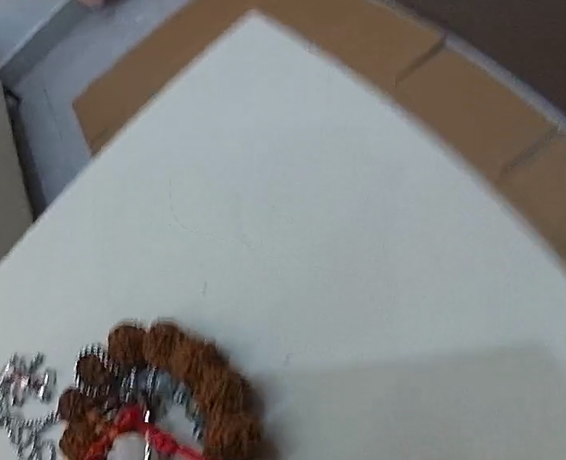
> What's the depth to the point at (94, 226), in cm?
around 24.3cm
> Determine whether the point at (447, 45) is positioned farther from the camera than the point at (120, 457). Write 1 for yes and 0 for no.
1
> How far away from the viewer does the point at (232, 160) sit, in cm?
around 21.5cm
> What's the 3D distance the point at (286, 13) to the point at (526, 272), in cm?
around 97.7cm
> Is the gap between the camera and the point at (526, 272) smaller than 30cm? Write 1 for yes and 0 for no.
1
